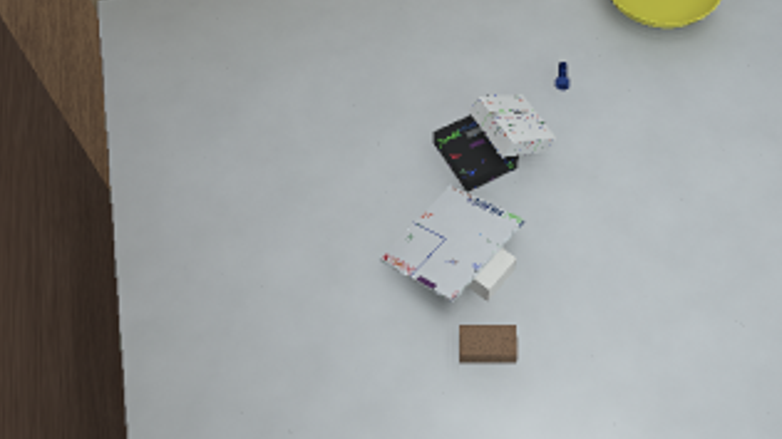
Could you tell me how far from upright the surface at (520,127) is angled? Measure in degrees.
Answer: Roughly 61 deg.
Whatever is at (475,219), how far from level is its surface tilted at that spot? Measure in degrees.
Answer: Roughly 20 deg.
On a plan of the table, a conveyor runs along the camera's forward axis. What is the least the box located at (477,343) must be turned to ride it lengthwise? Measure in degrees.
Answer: Roughly 85 deg.
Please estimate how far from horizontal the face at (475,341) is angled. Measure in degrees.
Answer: Roughly 0 deg.
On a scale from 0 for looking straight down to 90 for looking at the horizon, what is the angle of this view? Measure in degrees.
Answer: Roughly 30 deg.
